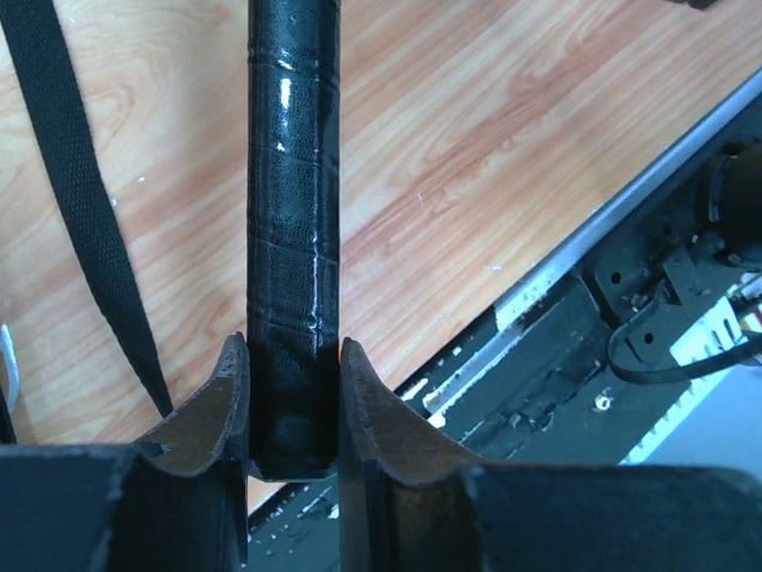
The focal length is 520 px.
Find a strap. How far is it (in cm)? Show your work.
Pixel: (99, 232)
Opposite edges: (60, 213), (108, 198)
Span in the image = sqrt((108 - 60)^2 + (213 - 198)^2) = 50 px
Real span: about 1.8 cm
Depth = focal length * real span / span in the image = 520 * 1.8 / 50 = 18.7 cm
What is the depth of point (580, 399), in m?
0.262
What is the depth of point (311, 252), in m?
0.129
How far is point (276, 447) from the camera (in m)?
0.127
